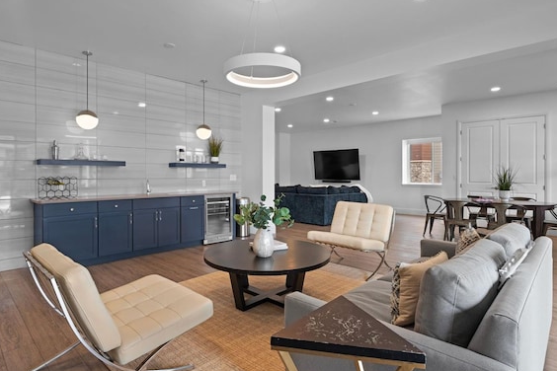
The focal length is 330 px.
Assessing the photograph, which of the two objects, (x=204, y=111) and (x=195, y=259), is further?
(x=204, y=111)

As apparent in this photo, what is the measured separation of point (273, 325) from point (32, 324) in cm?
194

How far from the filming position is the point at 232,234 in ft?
20.0

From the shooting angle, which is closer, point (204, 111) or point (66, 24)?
point (66, 24)

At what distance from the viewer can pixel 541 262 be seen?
182 cm

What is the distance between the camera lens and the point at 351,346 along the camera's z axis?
0.91m

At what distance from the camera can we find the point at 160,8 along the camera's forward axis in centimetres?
324

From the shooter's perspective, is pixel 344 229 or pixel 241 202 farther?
pixel 241 202

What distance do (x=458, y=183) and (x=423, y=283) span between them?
24.0 ft

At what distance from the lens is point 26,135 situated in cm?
418

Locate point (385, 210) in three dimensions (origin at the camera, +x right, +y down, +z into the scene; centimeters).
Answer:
(128, 30, 403)

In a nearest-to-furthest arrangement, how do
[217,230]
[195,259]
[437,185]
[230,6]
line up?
1. [230,6]
2. [195,259]
3. [217,230]
4. [437,185]

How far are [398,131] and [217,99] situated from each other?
603cm

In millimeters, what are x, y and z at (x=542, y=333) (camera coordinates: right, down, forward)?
(1393, 779, 1811)

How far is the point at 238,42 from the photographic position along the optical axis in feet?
13.4

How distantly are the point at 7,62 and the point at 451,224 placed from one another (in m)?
6.70

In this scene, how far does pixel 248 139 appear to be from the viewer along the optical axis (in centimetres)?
668

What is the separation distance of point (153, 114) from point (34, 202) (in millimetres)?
2197

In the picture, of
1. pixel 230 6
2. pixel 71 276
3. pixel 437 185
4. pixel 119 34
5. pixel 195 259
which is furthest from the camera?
pixel 437 185

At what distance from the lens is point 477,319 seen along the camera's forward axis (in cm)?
132

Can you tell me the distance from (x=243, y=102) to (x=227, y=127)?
677 mm

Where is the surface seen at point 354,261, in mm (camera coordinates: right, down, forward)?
(1023, 1039, 4582)

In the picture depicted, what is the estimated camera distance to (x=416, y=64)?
13.9ft
